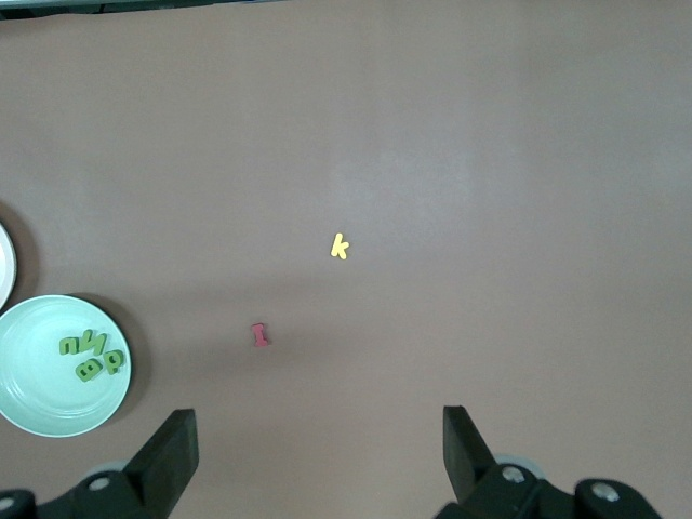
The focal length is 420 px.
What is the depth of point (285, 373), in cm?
60.6
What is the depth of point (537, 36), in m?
0.583
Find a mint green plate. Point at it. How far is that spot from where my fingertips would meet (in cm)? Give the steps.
Where the fingertips would meet: at (320, 413), depth ~ 16.4 cm
Mint green plate: at (47, 400), depth ~ 59.2 cm
Forward = object depth - fingertip depth = 59.2 - 16.4 = 42.8 cm
Right of the fingertips ~ -41.9 cm
Down from the fingertips ~ 14.0 cm
Straight-line distance = sqrt(forward**2 + right**2 + down**2) = sqrt(42.8**2 + (-41.9)**2 + 14.0**2) = 61.5 cm
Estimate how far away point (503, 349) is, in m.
0.614
